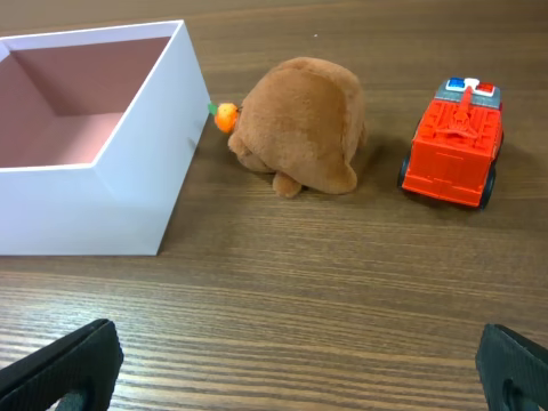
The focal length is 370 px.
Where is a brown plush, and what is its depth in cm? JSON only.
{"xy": [297, 137], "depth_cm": 25.5}
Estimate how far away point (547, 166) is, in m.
0.289
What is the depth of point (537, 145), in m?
0.306
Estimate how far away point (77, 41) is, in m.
0.347
